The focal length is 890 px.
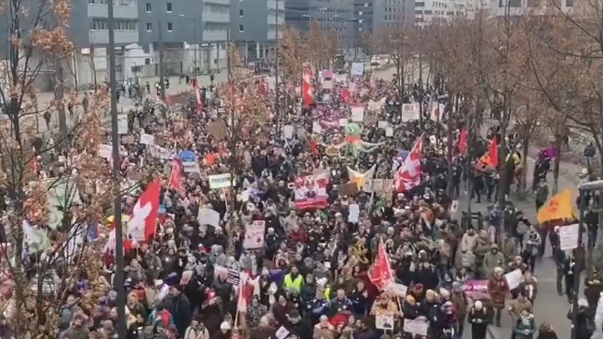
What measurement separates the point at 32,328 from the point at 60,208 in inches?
89.2

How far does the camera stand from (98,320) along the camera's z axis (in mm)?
14247

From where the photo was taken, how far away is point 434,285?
54.7 ft

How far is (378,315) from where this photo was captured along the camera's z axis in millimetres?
14143

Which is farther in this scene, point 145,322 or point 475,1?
point 475,1

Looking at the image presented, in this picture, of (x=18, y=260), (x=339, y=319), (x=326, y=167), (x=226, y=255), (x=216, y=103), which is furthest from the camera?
(x=216, y=103)

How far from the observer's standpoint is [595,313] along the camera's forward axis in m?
15.7

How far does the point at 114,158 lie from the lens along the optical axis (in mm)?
12731

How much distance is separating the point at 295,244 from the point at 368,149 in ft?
51.3

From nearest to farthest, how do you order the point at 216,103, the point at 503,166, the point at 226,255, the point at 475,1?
the point at 226,255
the point at 503,166
the point at 216,103
the point at 475,1

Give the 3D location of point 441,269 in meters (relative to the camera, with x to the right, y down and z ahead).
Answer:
(2.93, 2.11, 18.77)

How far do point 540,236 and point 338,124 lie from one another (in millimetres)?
22788

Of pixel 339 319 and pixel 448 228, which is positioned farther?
pixel 448 228

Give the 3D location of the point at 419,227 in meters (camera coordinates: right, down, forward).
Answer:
(2.71, 1.34, 20.62)

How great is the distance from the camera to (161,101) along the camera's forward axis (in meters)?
52.6

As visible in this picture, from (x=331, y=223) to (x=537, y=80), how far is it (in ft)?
22.1

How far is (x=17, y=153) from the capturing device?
32.0 ft

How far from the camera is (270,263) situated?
18.0m

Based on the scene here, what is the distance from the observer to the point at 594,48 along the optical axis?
1916cm

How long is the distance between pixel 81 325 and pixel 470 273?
8585mm

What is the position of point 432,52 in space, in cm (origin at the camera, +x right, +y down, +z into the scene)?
(810, -721, 5576)

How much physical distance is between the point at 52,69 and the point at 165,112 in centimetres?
3228

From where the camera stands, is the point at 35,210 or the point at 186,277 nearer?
the point at 35,210
